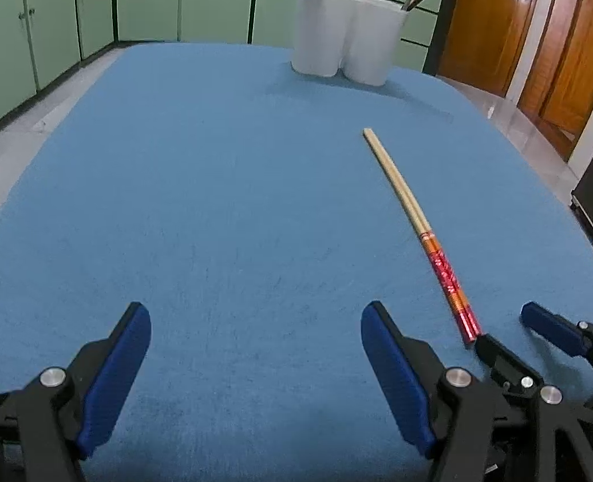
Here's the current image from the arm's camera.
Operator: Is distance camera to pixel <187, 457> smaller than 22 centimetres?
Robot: Yes.
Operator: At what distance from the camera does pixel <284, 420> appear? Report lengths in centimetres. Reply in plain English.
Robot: Relative to the camera, pixel <284, 420> sits at a depth of 14.9 centimetres.
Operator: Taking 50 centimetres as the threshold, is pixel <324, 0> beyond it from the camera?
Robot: No.
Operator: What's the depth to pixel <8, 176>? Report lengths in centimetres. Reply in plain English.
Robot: Pixel <8, 176> lies at roughly 90.3 centimetres from the camera.
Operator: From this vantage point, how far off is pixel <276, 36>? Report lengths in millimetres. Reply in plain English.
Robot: From the lens, pixel <276, 36> is about 1881 millimetres away.
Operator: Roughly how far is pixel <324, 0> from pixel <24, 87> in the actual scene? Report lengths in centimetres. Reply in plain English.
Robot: Measured in 3D, the distance from pixel <324, 0> to pixel <24, 87> is 155.8 centimetres.
